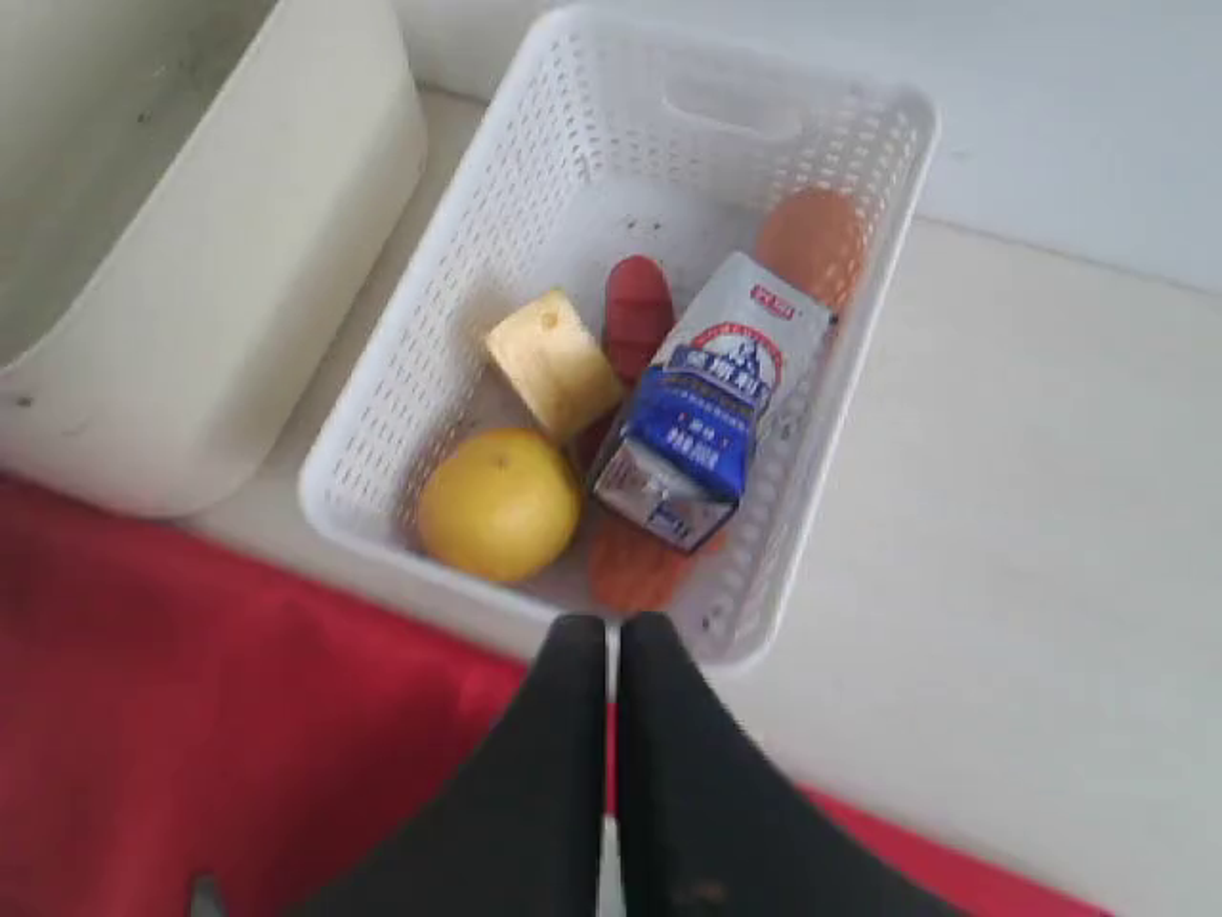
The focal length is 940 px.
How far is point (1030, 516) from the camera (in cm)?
34.3
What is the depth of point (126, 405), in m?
0.278
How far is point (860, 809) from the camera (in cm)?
31.5
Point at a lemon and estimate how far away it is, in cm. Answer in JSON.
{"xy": [499, 507], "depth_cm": 30.6}
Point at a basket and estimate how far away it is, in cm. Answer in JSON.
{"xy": [634, 138], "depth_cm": 38.3}
